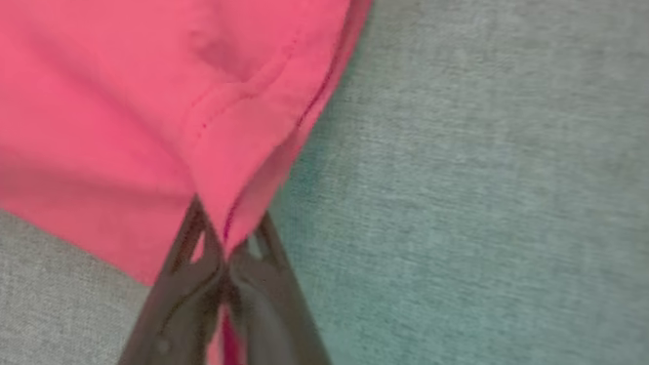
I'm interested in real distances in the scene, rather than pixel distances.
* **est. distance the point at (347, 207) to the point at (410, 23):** 2 inches
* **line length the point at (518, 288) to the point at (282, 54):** 4 inches
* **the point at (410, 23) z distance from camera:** 6 inches
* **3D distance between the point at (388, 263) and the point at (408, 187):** 1 inch
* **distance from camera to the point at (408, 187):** 6 inches
